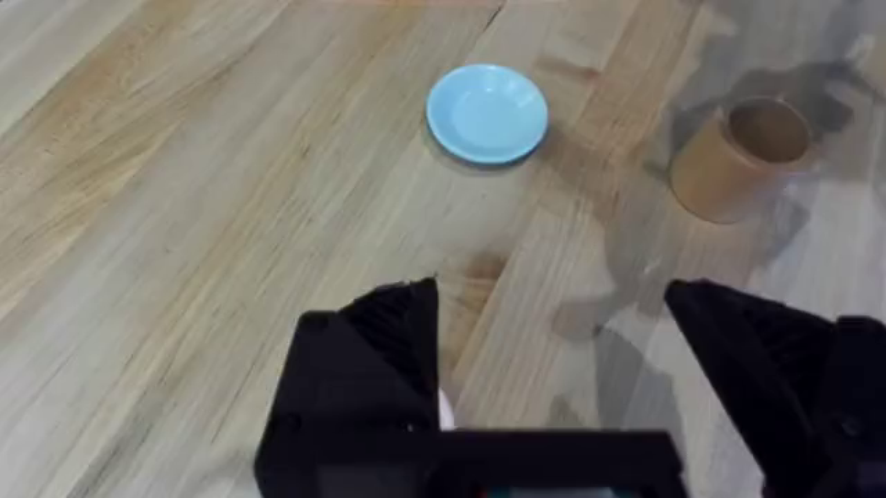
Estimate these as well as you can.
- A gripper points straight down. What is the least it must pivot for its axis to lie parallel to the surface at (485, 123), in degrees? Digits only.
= 89
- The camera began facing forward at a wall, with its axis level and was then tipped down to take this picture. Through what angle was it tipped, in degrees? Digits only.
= 66
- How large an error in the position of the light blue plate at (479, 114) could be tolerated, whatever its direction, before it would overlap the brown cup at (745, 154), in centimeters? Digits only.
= 8.2
